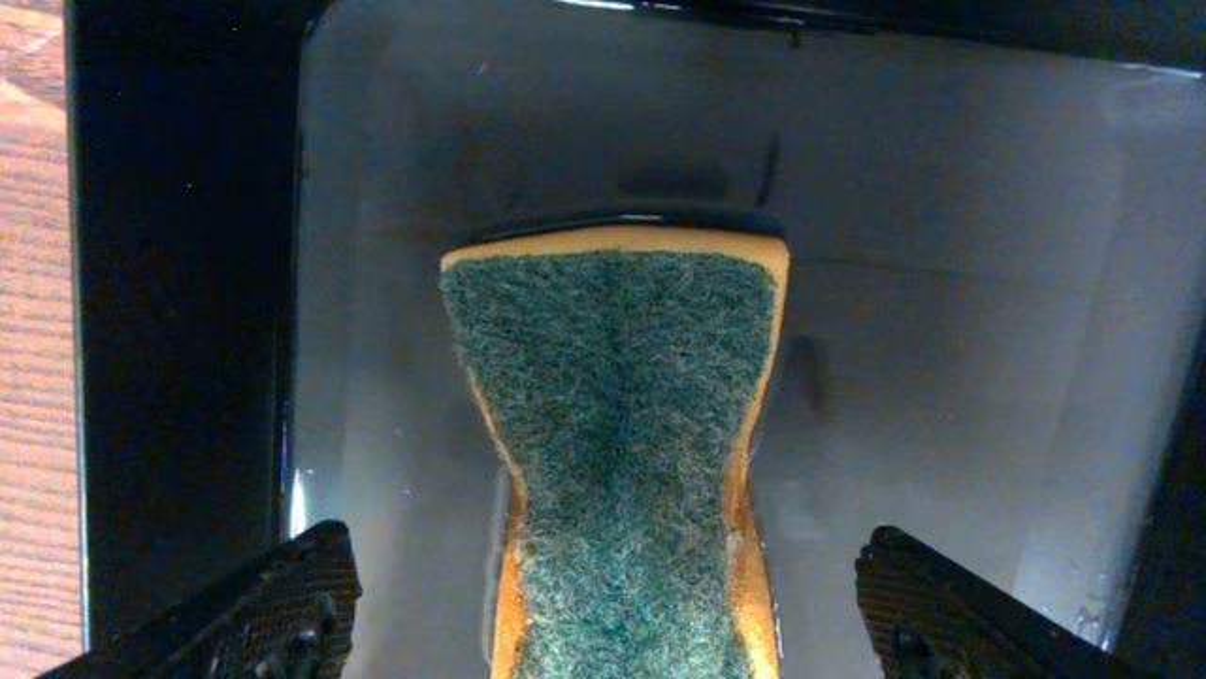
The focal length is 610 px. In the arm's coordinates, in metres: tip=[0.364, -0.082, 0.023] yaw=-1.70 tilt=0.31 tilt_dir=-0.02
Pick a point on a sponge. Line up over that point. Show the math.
Sponge: at (613, 378)
Spot straight below the gripper: (603, 537)
Gap right in the picture: about 0.002 m
Gap up in the picture: about 0.026 m
Picture right, in the arm's axes = (cos(yaw), sin(yaw)) = (cos(-1.70), sin(-1.70)) = (-0.129, -0.992)
Picture up, in the arm's axes = (-sin(yaw), cos(yaw)) = (0.992, -0.129)
Move = gap right * picture right + gap up * picture up = 0.002 * (-0.129, -0.992) + 0.026 * (0.992, -0.129) = (0.026, -0.005) m
Target = tip + move = (0.364, -0.082) + (0.026, -0.005) = (0.390, -0.087) m
Distance to move = sqrt(0.026^2 + (-0.005)^2) = 0.026 m
Lined up before moving (within 0.02 m)? 0.026 >= 0.02, so no
